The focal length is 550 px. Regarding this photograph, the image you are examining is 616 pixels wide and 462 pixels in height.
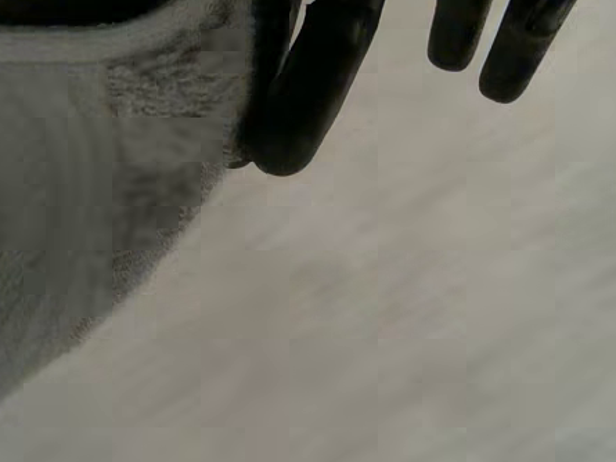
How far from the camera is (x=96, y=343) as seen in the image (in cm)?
51.7

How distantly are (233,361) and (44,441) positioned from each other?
0.613ft

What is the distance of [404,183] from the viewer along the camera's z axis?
600mm

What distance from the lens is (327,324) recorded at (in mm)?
556

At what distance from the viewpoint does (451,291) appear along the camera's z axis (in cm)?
58.5

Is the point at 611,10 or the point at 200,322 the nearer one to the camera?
the point at 200,322

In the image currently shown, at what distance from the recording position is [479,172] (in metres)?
0.62

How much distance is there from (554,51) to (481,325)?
13.70 inches

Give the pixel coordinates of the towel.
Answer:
(14, 202)

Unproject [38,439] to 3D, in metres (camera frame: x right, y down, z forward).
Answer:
(-0.249, 0.193, 0.492)

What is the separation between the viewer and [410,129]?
61.4cm

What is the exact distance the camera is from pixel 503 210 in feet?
2.01

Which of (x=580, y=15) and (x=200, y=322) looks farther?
(x=580, y=15)

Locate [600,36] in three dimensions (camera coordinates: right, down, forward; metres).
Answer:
(0.362, -0.242, 0.684)

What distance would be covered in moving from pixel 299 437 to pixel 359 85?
381mm

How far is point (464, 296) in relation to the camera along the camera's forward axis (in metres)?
0.59

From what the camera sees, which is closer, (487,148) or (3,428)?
(3,428)

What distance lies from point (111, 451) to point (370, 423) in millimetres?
248

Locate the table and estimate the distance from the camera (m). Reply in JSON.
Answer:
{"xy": [428, 354], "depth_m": 0.567}
